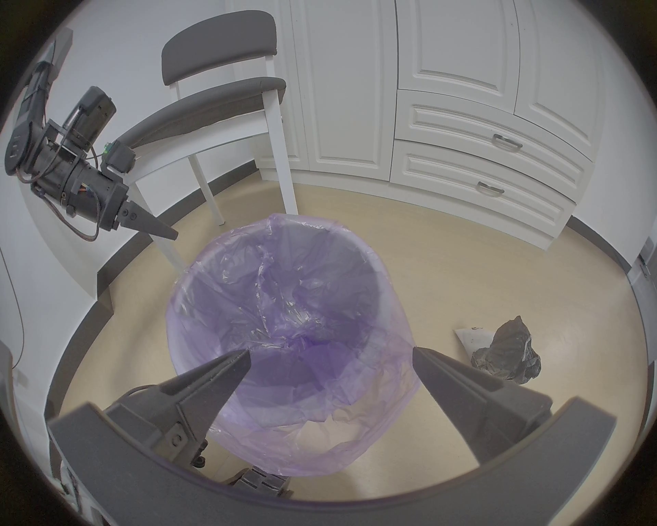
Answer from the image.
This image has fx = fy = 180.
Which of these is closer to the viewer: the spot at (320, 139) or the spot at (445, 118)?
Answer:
spot at (445, 118)
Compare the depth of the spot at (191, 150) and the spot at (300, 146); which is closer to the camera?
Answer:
spot at (191, 150)
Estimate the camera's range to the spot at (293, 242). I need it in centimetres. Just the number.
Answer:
23.5
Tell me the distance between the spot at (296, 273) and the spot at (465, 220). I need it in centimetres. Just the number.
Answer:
75.4
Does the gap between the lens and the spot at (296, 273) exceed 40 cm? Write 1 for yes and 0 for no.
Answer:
0
